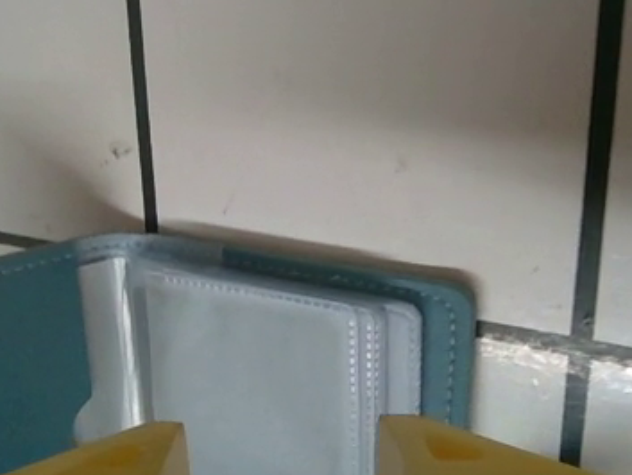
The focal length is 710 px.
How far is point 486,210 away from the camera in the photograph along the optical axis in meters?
0.137

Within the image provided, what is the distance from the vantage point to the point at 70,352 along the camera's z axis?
176 mm

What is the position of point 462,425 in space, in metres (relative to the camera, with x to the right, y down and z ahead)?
(0.030, 0.039, 0.151)

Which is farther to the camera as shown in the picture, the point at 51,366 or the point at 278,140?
the point at 51,366

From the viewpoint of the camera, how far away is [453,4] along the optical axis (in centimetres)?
12.7

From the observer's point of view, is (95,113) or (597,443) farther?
(95,113)

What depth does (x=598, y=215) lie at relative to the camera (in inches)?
5.06

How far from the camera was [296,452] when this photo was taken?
17.0cm

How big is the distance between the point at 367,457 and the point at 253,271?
4.9 cm

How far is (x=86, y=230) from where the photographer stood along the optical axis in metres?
0.185

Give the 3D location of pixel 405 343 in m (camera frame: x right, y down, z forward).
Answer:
(0.018, 0.021, 0.147)

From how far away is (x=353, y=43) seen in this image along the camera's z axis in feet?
0.451

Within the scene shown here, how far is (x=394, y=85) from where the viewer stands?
0.448ft

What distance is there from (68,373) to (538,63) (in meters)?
0.131

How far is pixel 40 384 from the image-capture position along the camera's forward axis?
0.171 meters

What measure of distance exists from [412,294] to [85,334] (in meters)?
0.085

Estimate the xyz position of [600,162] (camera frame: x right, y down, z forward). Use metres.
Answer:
(0.049, -0.013, 0.125)

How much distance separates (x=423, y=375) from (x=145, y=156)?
0.267 ft

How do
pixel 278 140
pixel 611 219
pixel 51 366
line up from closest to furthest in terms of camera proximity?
pixel 611 219 → pixel 278 140 → pixel 51 366

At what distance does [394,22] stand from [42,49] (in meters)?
0.093

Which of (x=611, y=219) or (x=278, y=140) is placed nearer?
(x=611, y=219)

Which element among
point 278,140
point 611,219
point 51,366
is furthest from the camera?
point 51,366

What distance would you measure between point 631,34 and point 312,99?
0.195 ft
